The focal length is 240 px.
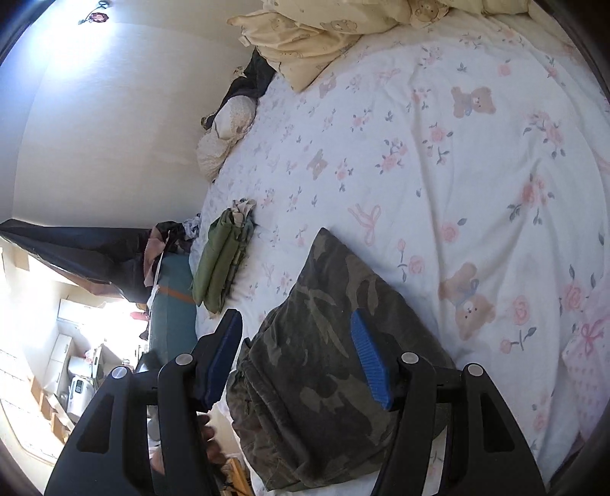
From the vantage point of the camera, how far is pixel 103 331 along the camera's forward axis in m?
2.352

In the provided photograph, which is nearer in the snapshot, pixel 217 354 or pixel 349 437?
pixel 217 354

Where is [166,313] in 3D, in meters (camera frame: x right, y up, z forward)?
(-0.510, -0.237, 0.800)

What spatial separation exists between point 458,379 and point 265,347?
1.152 ft

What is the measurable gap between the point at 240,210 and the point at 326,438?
0.533 m

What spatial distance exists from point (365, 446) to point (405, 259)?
21.6 cm

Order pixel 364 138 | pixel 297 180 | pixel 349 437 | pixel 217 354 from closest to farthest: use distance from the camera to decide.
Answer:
pixel 217 354
pixel 349 437
pixel 364 138
pixel 297 180

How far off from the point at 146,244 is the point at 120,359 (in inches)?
105.09

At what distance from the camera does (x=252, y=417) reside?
1.020ft

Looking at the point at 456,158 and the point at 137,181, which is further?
the point at 137,181

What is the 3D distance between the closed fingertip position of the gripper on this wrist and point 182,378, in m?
0.076

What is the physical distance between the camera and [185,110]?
4.091 feet

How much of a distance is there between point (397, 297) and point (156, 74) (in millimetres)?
1826

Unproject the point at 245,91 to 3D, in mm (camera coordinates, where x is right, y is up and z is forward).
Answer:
(-252, 810, 957)

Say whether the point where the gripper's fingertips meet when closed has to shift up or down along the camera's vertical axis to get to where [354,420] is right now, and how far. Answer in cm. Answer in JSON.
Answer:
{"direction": "down", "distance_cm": 15.8}

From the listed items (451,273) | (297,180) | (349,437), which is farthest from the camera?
(297,180)

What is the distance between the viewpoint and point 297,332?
1.066 feet

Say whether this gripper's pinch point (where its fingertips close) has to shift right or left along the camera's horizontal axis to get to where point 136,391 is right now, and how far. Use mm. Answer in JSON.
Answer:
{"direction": "left", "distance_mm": 58}

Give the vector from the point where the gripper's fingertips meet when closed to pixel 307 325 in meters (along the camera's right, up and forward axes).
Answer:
(0.014, -0.064, 0.186)

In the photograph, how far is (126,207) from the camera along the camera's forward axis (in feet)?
4.285

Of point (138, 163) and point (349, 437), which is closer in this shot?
point (349, 437)

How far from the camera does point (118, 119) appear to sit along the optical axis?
1.043m

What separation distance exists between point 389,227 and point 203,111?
159.4cm

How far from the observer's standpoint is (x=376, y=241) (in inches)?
10.23

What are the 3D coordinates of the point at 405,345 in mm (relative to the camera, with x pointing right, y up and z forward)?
(100, -84, 186)

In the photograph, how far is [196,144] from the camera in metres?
1.384

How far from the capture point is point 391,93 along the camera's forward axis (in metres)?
0.264
